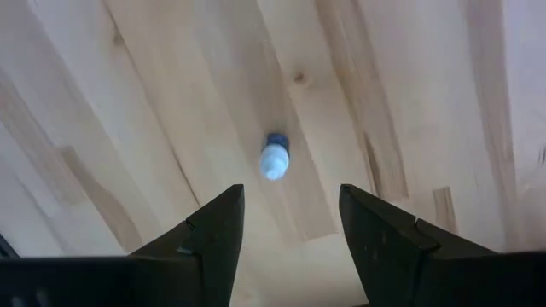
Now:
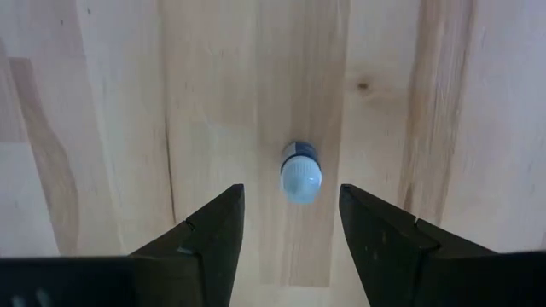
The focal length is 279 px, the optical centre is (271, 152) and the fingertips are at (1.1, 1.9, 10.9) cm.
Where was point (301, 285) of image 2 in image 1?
[315, 237]
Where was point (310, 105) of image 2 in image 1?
[267, 104]
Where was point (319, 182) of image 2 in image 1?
[289, 160]
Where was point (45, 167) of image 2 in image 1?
[104, 211]
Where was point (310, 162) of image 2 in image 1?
[279, 147]
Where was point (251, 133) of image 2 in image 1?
[232, 134]
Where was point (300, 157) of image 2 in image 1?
[271, 145]
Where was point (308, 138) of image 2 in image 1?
[275, 127]
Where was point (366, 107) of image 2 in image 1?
[309, 93]
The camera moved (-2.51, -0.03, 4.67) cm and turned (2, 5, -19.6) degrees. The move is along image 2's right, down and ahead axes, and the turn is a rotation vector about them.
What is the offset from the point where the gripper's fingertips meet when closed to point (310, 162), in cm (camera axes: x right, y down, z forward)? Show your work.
Same point in image 1: (279, 147)
Lens distortion: small
Corrected for the turn = (279, 147) rotated by (-2, -5, 19.6) degrees = (255, 155)
Parallax in x = 255 - 310 = -55 px
Pixels from centre = 255 - 271 = -16 px
Depth = (focal length · move right - pixels from centre · move ahead) / parallax = (279 · (-2.51) - (-16) · 4.67) / (-55) = (-700.29 - (-74.72)) / (-55) = -625.57 / (-55) = 11.4 cm
Right of the camera = (x - centre x) · depth / focal length = (310 - 271) · 11.4 / 279 = 1.6 cm
Down from the camera = (y - centre y) · depth / focal length = (162 - 152) · 11.4 / 279 = 0.4 cm
From the fingertips = (right, down, depth) - fingertips = (1.6, 0.4, 11.4) - (1.1, 1.9, 10.9) = (0.5, -1.5, 0.5) cm
Between the fingers? maybe
